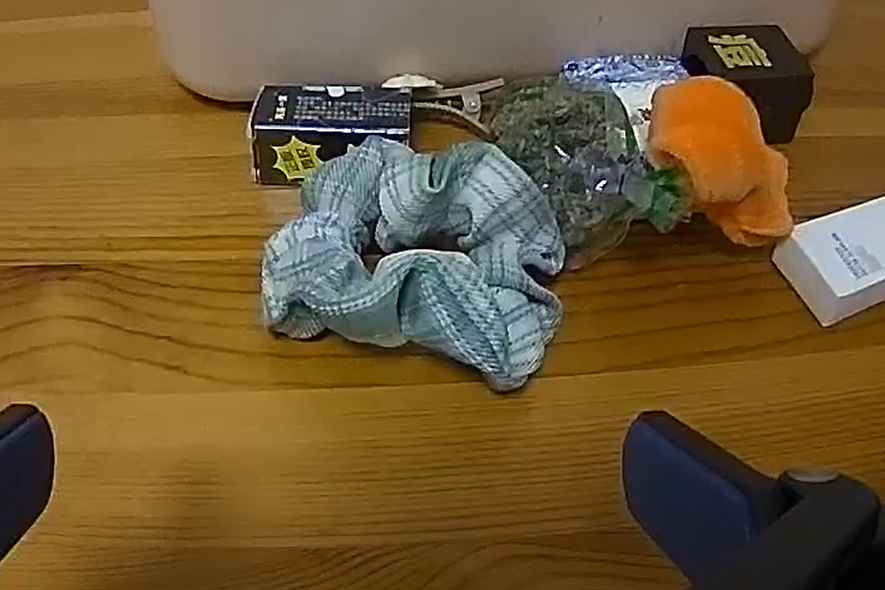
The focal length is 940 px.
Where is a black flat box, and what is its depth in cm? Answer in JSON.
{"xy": [329, 130], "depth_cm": 29.6}
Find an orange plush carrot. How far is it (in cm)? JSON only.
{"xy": [723, 155], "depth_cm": 23.4}
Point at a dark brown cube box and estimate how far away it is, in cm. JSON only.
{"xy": [748, 62], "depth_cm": 30.5}
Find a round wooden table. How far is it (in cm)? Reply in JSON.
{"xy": [90, 381], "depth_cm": 25.7}
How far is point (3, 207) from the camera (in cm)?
31.0
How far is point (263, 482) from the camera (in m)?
0.233
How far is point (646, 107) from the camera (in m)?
0.301
